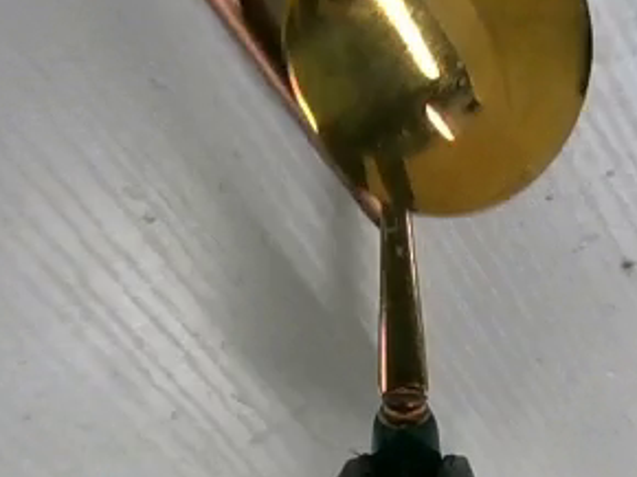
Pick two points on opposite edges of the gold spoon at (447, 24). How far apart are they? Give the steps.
Real size ≈ 3.9 cm
Endpoints: (284, 20), (589, 28)
Size in the image = √((589 - 284)² + (28 - 20)²) = 305 px
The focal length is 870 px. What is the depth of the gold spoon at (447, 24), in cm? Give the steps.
Depth = focal length · real size / size in the image = 870 · 3.9 / 305 = 11.1 cm
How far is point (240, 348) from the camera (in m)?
0.155
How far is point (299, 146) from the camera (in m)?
0.139
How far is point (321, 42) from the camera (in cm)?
11.0
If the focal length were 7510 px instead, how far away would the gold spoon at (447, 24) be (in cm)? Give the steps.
Depth = focal length · real size / size in the image = 7510 · 3.9 / 305 = 96.0 cm
